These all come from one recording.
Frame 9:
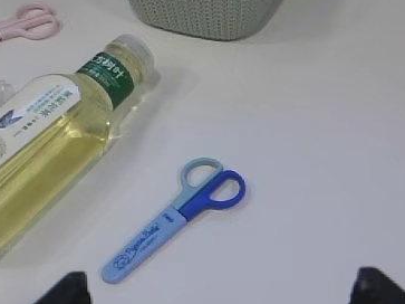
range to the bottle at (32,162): 375 mm.
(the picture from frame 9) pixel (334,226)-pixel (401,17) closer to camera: Pixel (334,226).
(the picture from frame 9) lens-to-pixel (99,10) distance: 555 mm.
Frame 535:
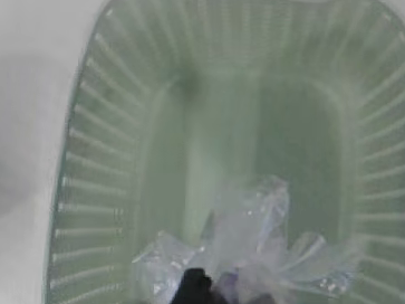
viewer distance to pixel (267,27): 290 mm.
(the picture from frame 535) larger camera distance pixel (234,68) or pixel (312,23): Pixel (234,68).
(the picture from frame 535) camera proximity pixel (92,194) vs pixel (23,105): Pixel (92,194).
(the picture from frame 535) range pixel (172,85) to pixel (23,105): 94 mm.
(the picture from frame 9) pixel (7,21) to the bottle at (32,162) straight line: 223 mm.
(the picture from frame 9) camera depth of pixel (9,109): 385 mm.
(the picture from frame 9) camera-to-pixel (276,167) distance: 422 mm.
